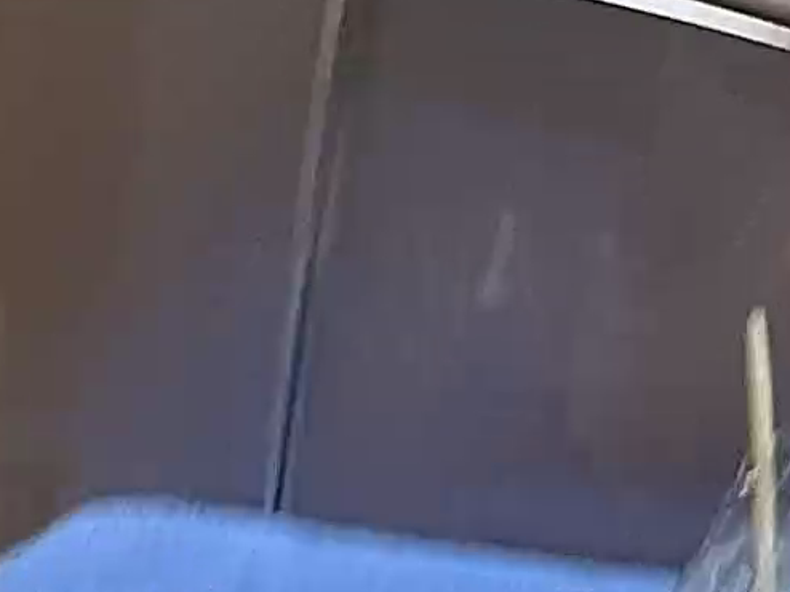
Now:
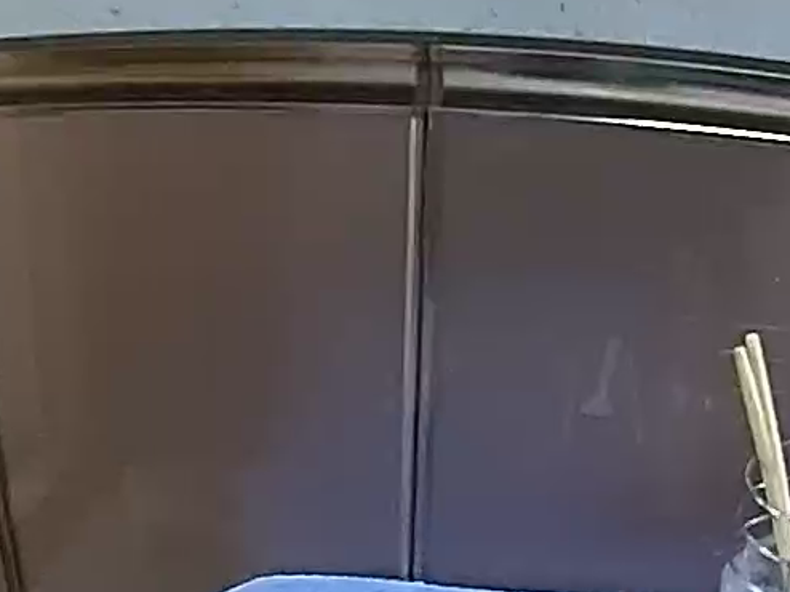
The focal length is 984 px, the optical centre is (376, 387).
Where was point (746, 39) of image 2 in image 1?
out of view
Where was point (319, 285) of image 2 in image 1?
[189, 153]
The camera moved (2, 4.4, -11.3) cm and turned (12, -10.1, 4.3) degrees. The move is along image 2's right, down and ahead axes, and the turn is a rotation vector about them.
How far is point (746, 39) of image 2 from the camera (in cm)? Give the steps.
In image 1: out of view, so can't triangulate
Estimated depth ≈ 40.3 cm
